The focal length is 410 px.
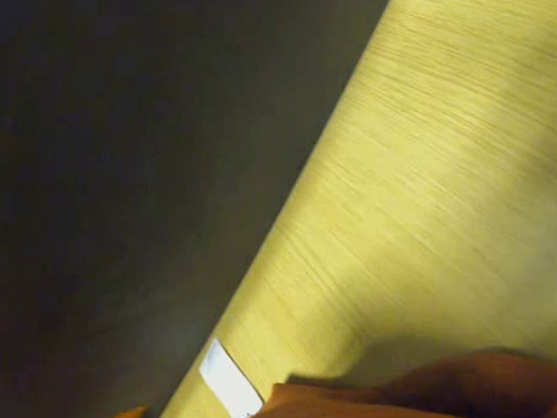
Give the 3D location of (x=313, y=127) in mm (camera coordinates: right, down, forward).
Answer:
(28, -71, 301)

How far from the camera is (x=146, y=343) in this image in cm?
30.3

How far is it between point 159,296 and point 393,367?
17.8cm

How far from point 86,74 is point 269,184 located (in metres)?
0.17

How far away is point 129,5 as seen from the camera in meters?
0.15

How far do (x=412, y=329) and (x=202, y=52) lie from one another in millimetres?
224

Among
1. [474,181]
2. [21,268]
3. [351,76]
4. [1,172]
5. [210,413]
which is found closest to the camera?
[1,172]

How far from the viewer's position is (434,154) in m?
0.25

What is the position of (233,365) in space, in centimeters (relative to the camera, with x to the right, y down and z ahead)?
(-4.2, 17.6, 36.9)

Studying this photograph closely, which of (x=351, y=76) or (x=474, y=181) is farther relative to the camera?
(x=351, y=76)

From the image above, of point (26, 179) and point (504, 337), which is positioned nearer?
point (26, 179)

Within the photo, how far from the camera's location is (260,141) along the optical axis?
0.862 ft

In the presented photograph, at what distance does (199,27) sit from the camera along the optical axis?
17.9cm

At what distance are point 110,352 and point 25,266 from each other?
13.2cm

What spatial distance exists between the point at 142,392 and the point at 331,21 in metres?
0.41

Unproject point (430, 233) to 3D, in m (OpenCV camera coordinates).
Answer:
(0.099, 0.016, 0.244)

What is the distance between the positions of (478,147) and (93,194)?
22.6 cm

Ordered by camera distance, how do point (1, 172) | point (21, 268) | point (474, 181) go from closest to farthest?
point (1, 172)
point (21, 268)
point (474, 181)

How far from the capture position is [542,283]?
0.18 m

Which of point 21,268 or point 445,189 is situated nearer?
point 21,268

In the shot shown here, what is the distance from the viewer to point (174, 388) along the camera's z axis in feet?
1.31

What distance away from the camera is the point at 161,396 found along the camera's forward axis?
0.39 meters

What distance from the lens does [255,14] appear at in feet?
0.65
